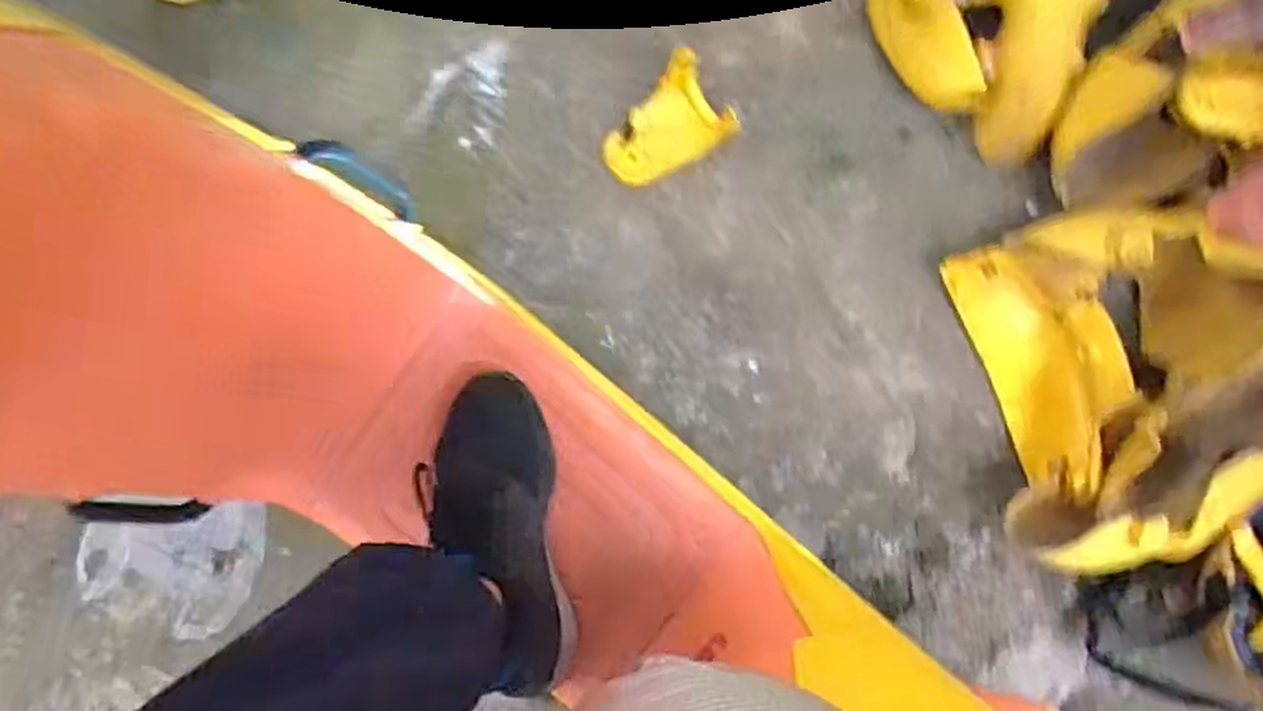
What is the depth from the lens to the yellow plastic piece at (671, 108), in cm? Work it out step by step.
Opposite edges: (604, 164), (703, 89)
Physical size across the view ≈ 15.3 cm
Apparent size = √((703 - 604)² + (164 - 89)²) = 124 px
Focal length ≈ 870 px
Distance from the camera = focal length × physical size / apparent size = 870 × 15.3 / 124 = 107.3 cm
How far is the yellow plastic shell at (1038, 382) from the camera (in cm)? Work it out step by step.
Opposite edges: (991, 244), (1096, 487)
Physical size across the view ≈ 31.5 cm
Apparent size = √((1096 - 991)² + (487 - 244)²) = 265 px
Distance from the camera = focal length × physical size / apparent size = 870 × 31.5 / 265 = 103.4 cm
